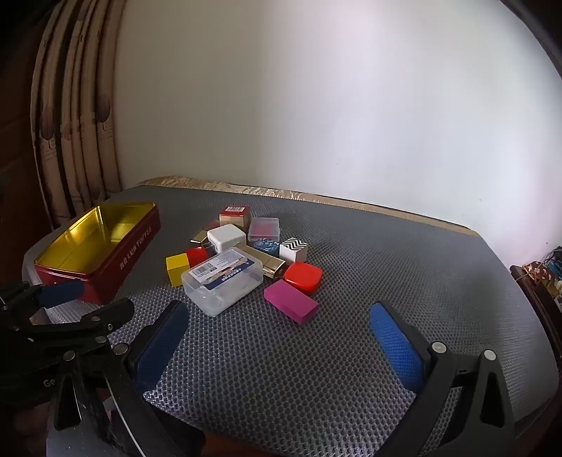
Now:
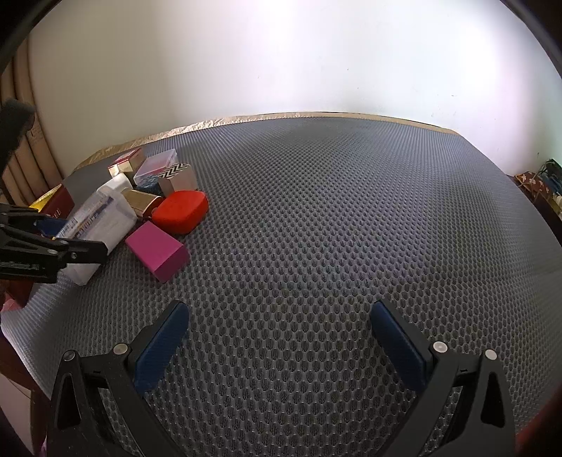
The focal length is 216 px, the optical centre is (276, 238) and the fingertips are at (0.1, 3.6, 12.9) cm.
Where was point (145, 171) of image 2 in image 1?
[259, 232]
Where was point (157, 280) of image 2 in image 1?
[296, 322]
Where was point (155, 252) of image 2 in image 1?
[300, 305]
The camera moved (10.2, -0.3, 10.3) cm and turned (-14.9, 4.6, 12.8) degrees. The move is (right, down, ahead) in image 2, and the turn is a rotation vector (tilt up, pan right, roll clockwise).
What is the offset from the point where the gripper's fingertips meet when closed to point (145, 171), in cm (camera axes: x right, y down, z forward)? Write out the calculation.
Match in image 1: (259, 232)
Lens distortion: too large to triangulate
Depth by eye ≈ 23.0 cm
Right of the camera ≈ -16.7 cm
Down from the camera ≈ -8.6 cm
From the fingertips = (right, down, depth) − fingertips = (-16.7, -8.6, 23.0) − (0.1, 3.6, 12.9) = (-16.8, -12.2, 10.1) cm
Between the fingers? no
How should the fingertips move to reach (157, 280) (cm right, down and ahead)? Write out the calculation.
Match in image 1: (296, 322)
Lens distortion: too large to triangulate
Depth by eye ≈ 13.6 cm
Right of the camera ≈ -8.5 cm
Down from the camera ≈ 3.0 cm
From the fingertips = (right, down, depth) − fingertips = (-8.5, 3.0, 13.6) − (0.1, 3.6, 12.9) = (-8.6, -0.6, 0.7) cm
Between the fingers? no
